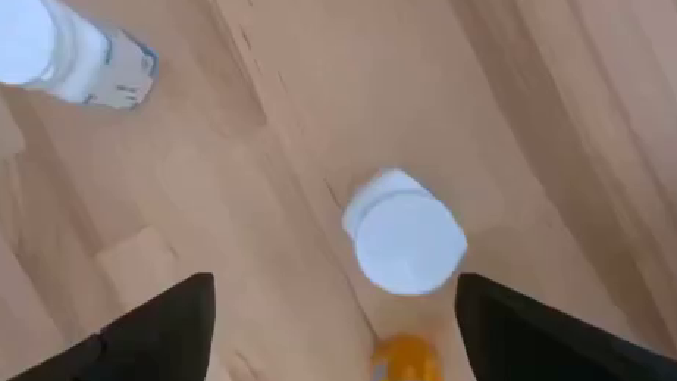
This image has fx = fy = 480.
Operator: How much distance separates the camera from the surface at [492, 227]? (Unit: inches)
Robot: 10 in or so.
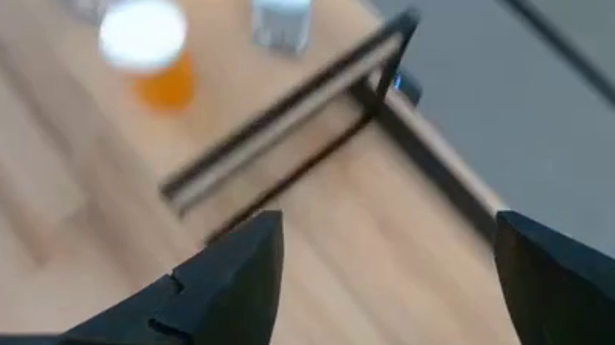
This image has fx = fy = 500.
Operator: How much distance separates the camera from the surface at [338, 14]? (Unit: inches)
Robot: 14 in or so.
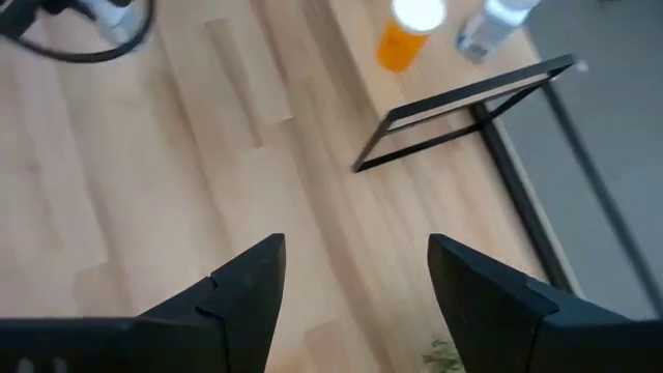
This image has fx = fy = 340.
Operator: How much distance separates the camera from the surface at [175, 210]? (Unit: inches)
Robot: 17 in or so.
